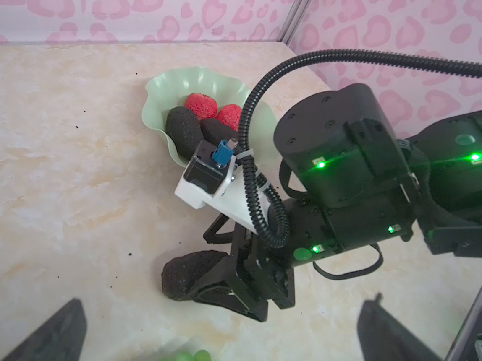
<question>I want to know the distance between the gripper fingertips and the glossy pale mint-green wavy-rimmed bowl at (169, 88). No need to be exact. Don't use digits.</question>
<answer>Forty-one centimetres</answer>
